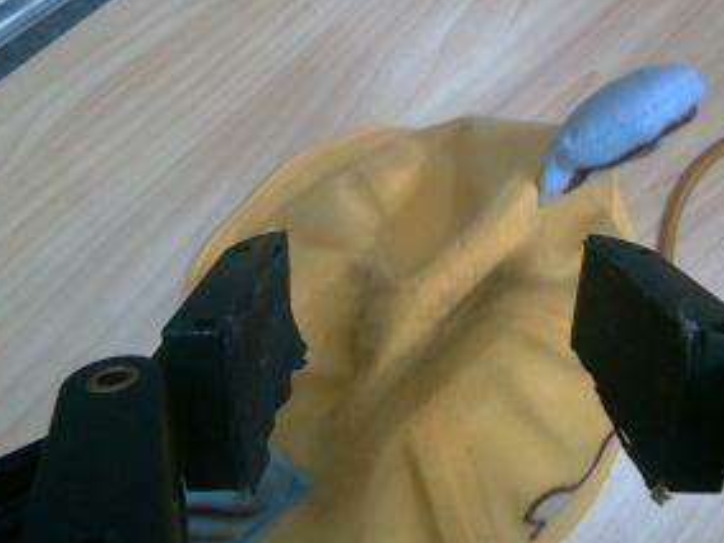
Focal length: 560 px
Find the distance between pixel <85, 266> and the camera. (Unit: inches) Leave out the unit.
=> 9.8
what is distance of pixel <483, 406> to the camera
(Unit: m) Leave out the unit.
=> 0.142
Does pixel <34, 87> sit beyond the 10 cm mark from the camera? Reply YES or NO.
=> YES.
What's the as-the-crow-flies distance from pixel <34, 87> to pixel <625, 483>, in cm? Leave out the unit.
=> 32.2
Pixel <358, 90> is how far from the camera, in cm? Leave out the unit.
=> 26.2
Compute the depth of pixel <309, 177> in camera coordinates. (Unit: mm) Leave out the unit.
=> 249
